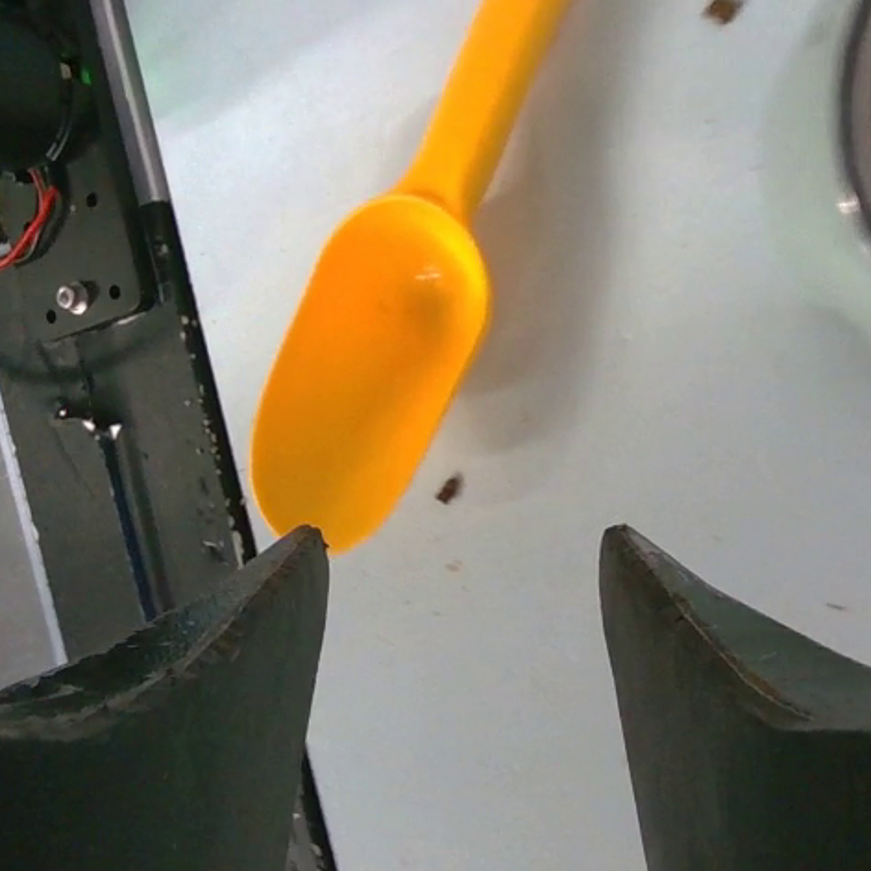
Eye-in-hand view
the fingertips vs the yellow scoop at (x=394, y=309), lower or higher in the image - lower
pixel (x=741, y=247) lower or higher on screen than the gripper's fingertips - higher
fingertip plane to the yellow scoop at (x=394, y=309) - 5.0 inches
